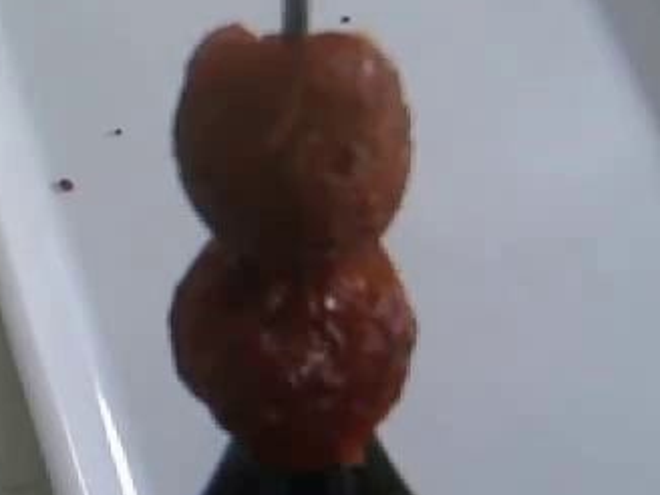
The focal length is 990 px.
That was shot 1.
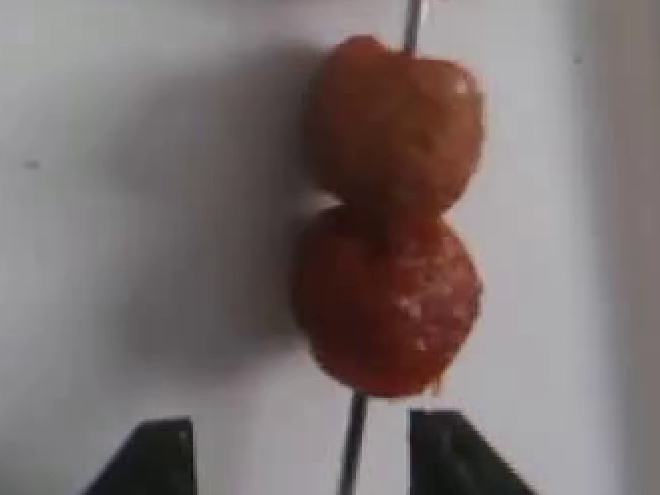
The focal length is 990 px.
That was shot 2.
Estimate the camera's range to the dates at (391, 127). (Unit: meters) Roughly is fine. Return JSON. {"value_m": 0.12}
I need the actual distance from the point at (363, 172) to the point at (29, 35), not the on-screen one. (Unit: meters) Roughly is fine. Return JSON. {"value_m": 0.04}
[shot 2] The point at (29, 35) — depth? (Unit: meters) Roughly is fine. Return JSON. {"value_m": 0.12}
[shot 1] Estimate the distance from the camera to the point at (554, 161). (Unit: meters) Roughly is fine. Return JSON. {"value_m": 0.26}
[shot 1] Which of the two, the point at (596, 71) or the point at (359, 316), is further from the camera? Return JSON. {"value": "point at (596, 71)"}
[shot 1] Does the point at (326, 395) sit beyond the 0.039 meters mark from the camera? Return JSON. {"value": true}
